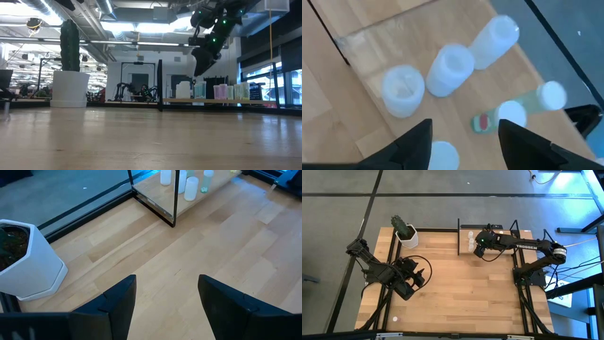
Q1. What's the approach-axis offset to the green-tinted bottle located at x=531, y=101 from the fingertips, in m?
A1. 0.074 metres

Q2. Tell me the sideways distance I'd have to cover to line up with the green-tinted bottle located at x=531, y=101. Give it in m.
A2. 0.075 metres right

